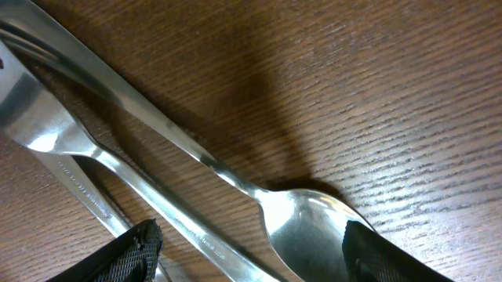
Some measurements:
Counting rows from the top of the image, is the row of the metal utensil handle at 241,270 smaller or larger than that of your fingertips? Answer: Larger
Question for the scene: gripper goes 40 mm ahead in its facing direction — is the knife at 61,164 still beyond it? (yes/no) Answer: No
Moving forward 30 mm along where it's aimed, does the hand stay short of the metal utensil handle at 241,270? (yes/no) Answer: No
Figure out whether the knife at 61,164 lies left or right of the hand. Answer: Left
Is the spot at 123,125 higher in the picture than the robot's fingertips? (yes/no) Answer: Yes
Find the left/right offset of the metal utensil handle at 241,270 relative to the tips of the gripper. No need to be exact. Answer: Left: 4 mm
